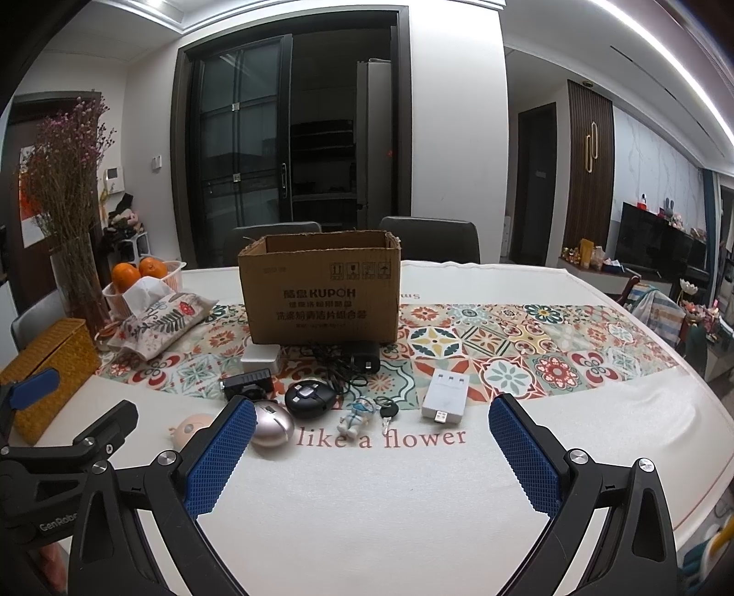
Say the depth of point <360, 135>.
about 1.52 m
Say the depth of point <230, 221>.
about 1.65 m
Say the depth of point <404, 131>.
about 1.31 m
